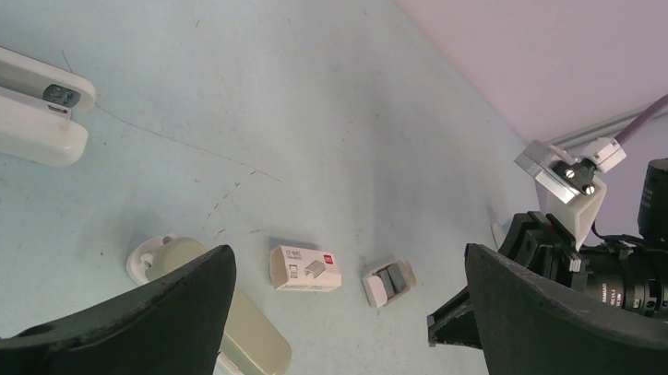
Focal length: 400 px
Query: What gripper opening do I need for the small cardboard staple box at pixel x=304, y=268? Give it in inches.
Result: 1.2in, roughly.
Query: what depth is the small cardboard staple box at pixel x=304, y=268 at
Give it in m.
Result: Roughly 0.296m from the viewpoint.
